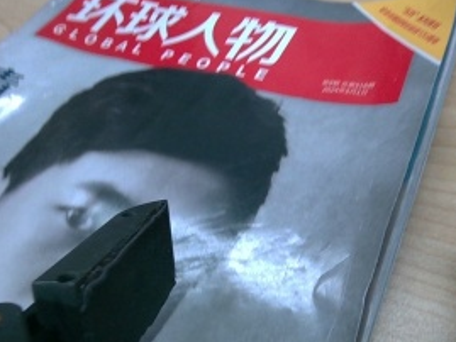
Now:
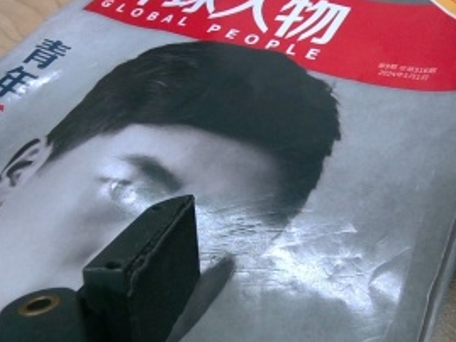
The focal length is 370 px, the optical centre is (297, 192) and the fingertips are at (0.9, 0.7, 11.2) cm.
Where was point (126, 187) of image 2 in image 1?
[82, 213]
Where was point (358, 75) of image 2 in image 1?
[304, 92]
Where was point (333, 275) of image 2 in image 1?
[280, 285]
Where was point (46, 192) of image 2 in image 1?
[3, 224]
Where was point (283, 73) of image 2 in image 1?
[234, 95]
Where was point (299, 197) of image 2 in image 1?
[248, 212]
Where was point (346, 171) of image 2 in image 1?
[293, 186]
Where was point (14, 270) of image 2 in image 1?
out of view
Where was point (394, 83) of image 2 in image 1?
[336, 99]
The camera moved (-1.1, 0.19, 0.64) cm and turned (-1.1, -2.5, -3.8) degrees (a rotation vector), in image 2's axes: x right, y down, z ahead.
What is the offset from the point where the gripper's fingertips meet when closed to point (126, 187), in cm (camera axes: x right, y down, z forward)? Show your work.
Match in image 1: (82, 213)
Lens distortion: small
Without the rotation = (82, 213) rotated by (1.1, 2.5, 3.8) degrees = (103, 192)
Shift in x = 103 - 126 = -23 px
Pixels from centre = 103 - 297 = -194 px
Depth = (focal length * move right - pixels from centre * move ahead) / shift = (370 * (-1.1) - (-194) * 0.64) / (-23) = (-407 - (-124.16)) / (-23) = -282.84 / (-23) = 12.3 cm
Right of the camera = (x - centre x) * depth / focal length = (126 - 297) * 12.3 / 370 = -5.7 cm
Down from the camera = (y - centre y) * depth / focal length = (187 - 192) * 12.3 / 370 = -0.2 cm
Offset = (right, down, depth) - fingertips = (-5.7, -0.2, 12.3) - (0.9, 0.7, 11.2) = (-6.6, -0.9, 1.1) cm
If I closed now, would that point be between the fingertips? no
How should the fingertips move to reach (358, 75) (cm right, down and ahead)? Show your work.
Match in image 1: (304, 92)
Lens distortion: small
Without the rotation = (304, 92) rotated by (1.1, 2.5, 3.8) degrees = (327, 85)
Shift in x = 327 - 358 = -31 px
Pixels from centre = 327 - 297 = 30 px
Depth = (focal length * move right - pixels from centre * move ahead) / shift = (370 * (-1.1) - 30 * 0.64) / (-31) = (-407 - 19.2) / (-31) = -426.2 / (-31) = 13.7 cm
Right of the camera = (x - centre x) * depth / focal length = (358 - 297) * 13.7 / 370 = 2.3 cm
Down from the camera = (y - centre y) * depth / focal length = (75 - 192) * 13.7 / 370 = -4.3 cm
Offset = (right, down, depth) - fingertips = (2.3, -4.3, 13.7) - (0.9, 0.7, 11.2) = (1.4, -5.0, 2.5) cm
If I closed now, would that point be between the fingertips? no
